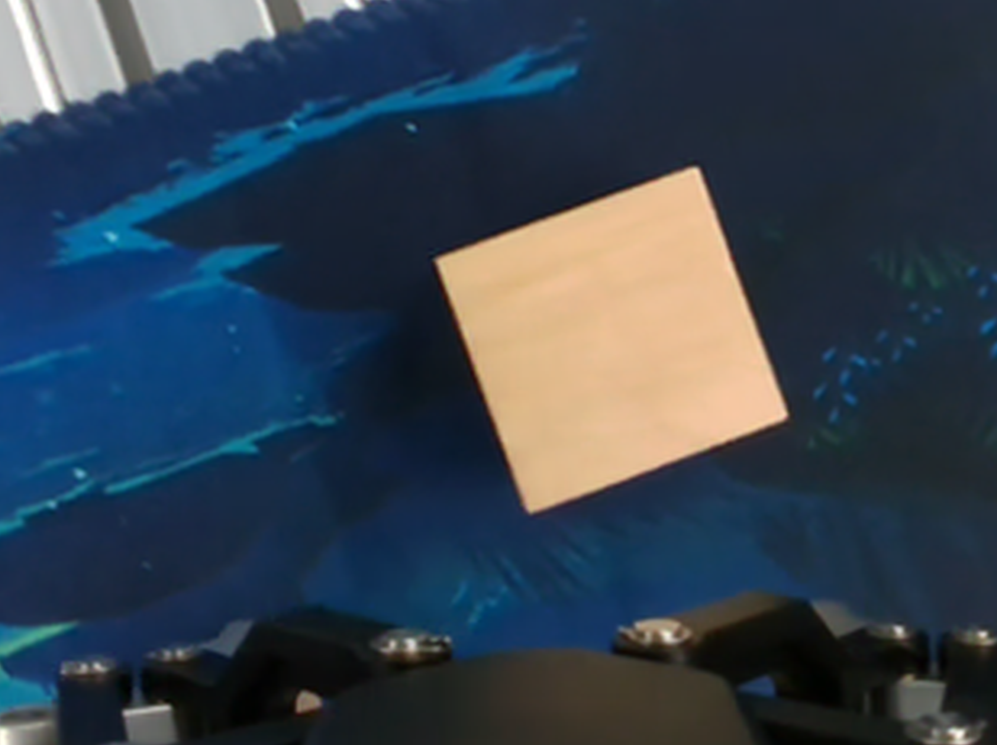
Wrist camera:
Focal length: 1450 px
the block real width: 6.0 centimetres.
